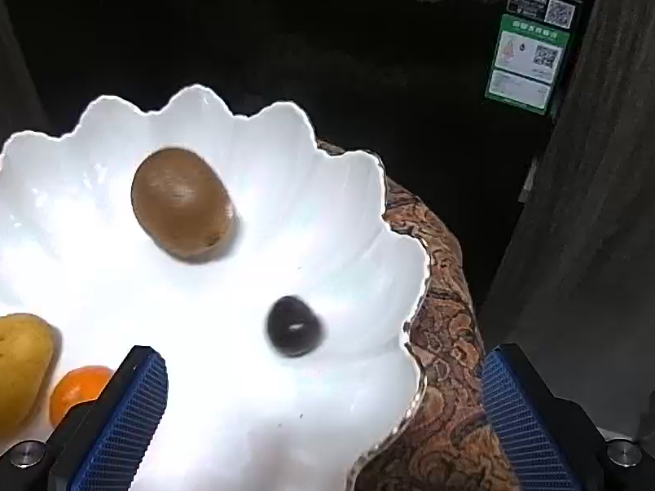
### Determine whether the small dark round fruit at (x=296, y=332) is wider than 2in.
no

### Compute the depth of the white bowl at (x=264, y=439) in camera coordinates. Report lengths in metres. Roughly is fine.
0.22m

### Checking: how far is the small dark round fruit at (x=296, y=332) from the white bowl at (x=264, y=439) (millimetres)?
54mm

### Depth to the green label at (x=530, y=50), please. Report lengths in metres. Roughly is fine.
0.29m

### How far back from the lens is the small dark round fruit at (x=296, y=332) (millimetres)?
239mm

